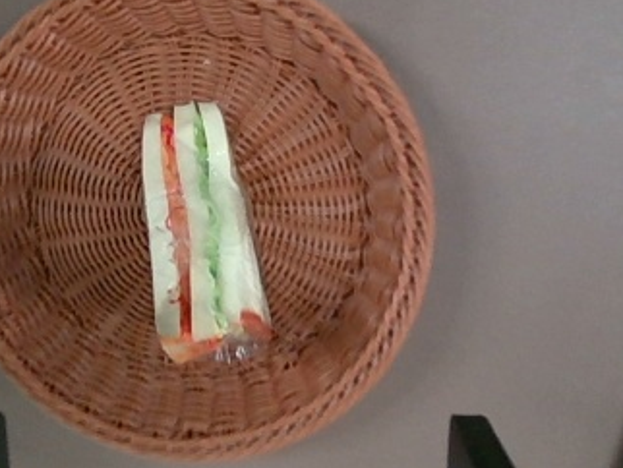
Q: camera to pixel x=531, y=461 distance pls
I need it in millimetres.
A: 496 mm
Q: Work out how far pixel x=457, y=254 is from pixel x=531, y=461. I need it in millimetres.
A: 144 mm
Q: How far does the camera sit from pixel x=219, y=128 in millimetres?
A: 428 mm
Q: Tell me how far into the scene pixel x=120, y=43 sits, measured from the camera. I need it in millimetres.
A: 453 mm
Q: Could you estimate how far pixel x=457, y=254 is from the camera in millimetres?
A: 475 mm
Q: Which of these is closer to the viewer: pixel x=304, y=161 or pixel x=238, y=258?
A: pixel x=238, y=258
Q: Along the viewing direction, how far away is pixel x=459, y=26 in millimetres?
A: 448 mm
